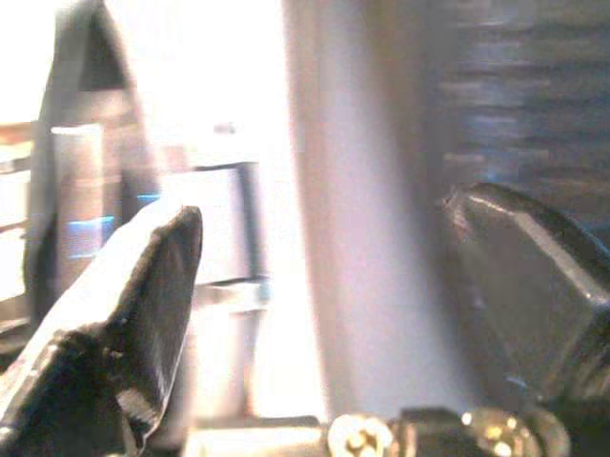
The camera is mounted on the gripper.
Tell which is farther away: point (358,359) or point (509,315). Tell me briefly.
Between point (358,359) and point (509,315), the object deeper in the scene is point (358,359).
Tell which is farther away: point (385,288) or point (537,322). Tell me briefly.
Between point (385,288) and point (537,322), the object deeper in the scene is point (385,288).
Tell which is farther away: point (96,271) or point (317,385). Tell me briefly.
Between point (96,271) and point (317,385), the object deeper in the scene is point (317,385).
